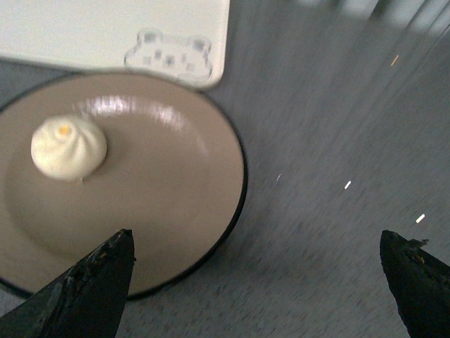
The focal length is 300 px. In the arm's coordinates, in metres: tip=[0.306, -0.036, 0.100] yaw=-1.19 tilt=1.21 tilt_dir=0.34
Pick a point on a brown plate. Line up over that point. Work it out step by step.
Brown plate: pixel (169, 183)
Going straight down, the gripper lands at: (206, 336)
Offset right in the picture ≈ -0.043 m
Offset up in the picture ≈ 0.118 m
Picture right, in the arm's axes = (cos(yaw), sin(yaw)) = (cos(-1.19), sin(-1.19)) = (0.372, -0.928)
Picture up, in the arm's axes = (-sin(yaw), cos(yaw)) = (0.928, 0.372)
Move = offset right × picture right + offset up × picture up = -0.043 × (0.372, -0.928) + 0.118 × (0.928, 0.372) = (0.094, 0.084) m
New position = tip + move = (0.306, -0.036) + (0.094, 0.084) = (0.400, 0.048) m
Length of the move = √(0.094² + 0.084²) = 0.126 m
Already lined up (within 0.02 m)? 0.126 ≥ 0.02, so no
